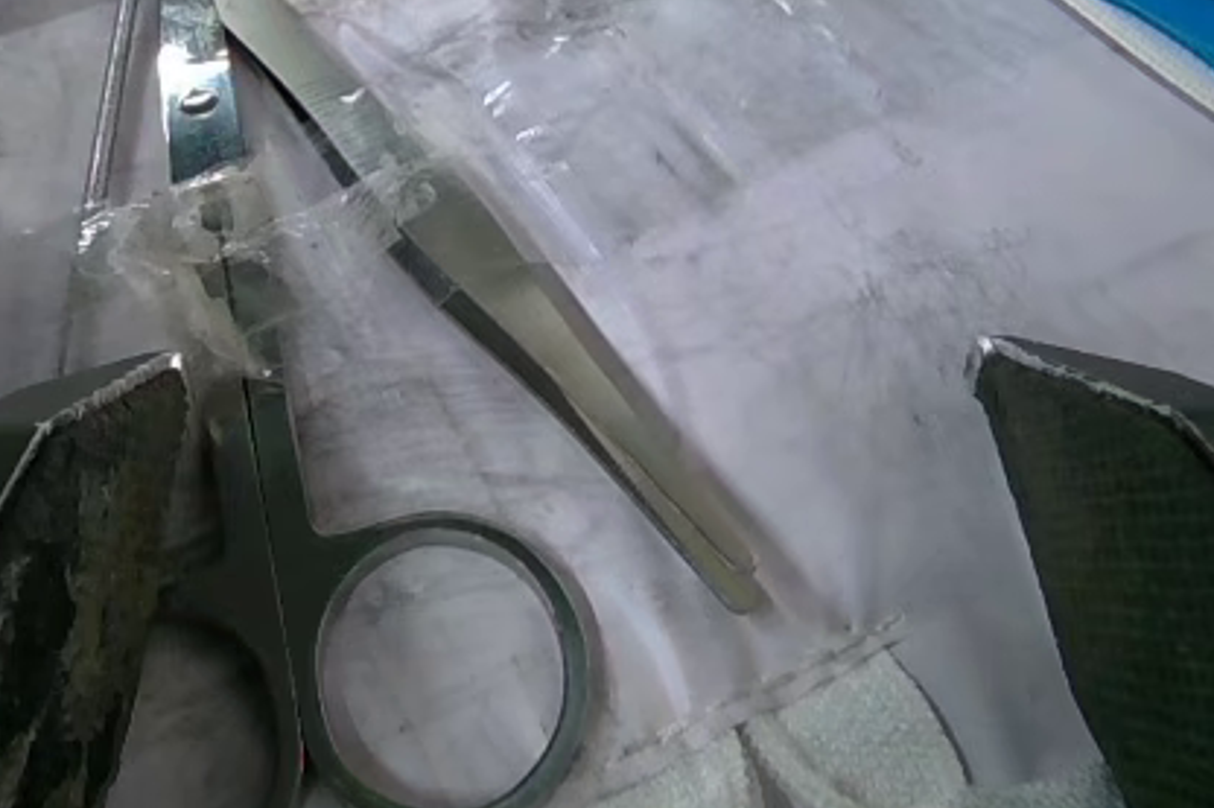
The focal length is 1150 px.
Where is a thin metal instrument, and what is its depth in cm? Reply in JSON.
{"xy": [453, 240], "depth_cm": 11.5}
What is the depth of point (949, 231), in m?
0.111
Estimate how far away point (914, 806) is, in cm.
8.0
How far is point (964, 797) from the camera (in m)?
0.080
